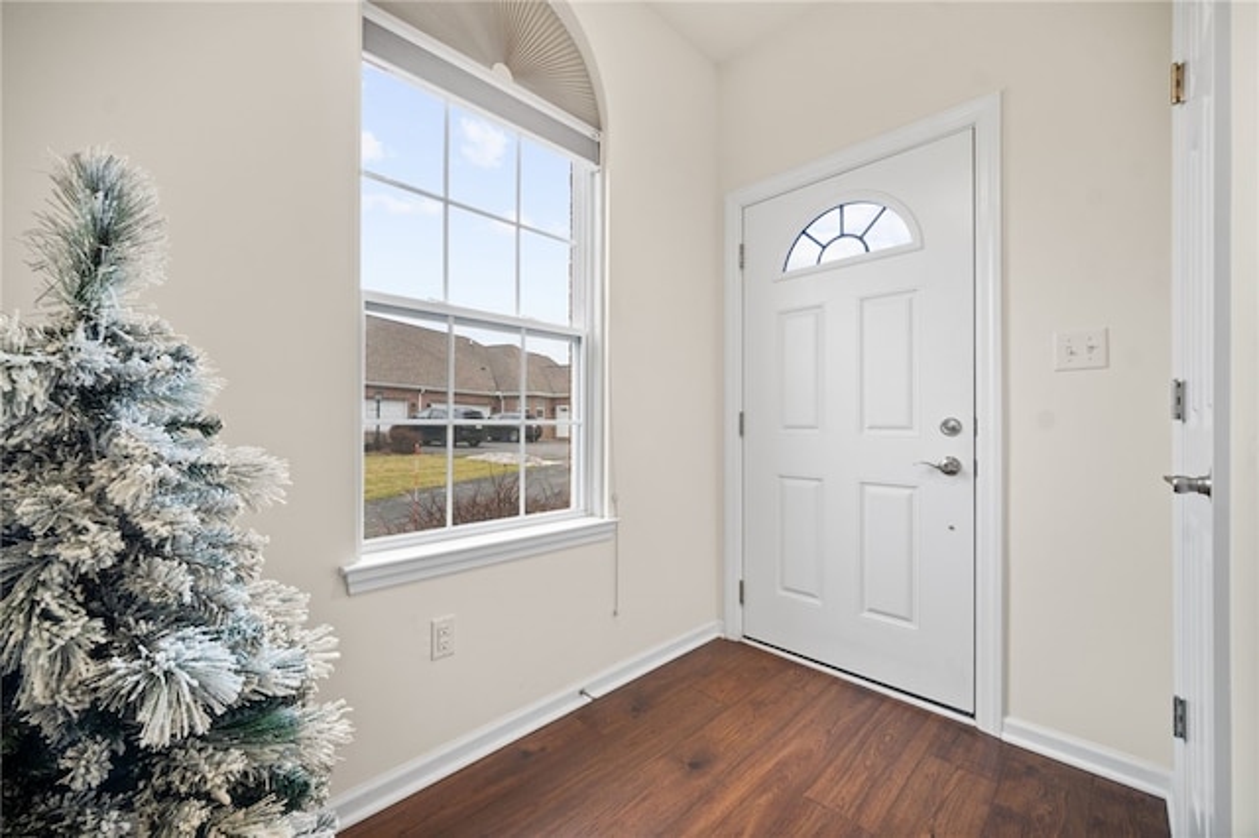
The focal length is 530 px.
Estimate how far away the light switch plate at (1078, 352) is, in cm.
160.8
